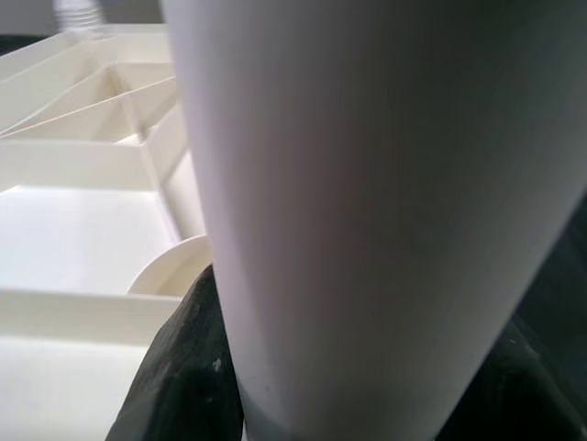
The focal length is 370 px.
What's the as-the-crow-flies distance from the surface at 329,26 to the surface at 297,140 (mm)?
about 13 millimetres
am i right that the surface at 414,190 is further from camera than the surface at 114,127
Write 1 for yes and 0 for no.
0
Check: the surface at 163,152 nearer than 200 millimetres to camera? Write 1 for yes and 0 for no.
0
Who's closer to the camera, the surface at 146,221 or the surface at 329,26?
the surface at 329,26
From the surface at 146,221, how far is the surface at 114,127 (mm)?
about 111 millimetres
